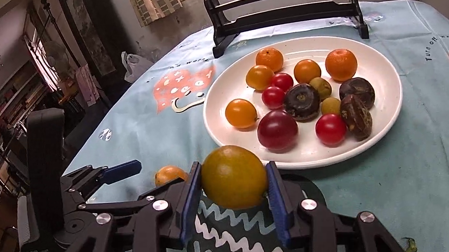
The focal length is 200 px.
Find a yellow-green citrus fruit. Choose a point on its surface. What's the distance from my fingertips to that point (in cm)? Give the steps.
Where the fingertips would meet: at (237, 171), depth ≈ 12.9 cm
Yellow-green citrus fruit: at (234, 176), depth ≈ 10.9 cm
Forward = object depth − fingertip depth = 10.9 − 12.9 = -2.0 cm
Right of the fingertips ≈ -0.2 cm
Down from the fingertips ≈ -0.3 cm
Distance = √(forward² + right² + down²) = √((-2.0)² + (-0.2)² + (-0.3)²) = 2.0 cm
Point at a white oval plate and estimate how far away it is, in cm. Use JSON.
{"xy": [384, 128], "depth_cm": 13.5}
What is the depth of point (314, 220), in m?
0.067
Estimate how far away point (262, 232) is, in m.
0.151
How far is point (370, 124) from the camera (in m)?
0.154
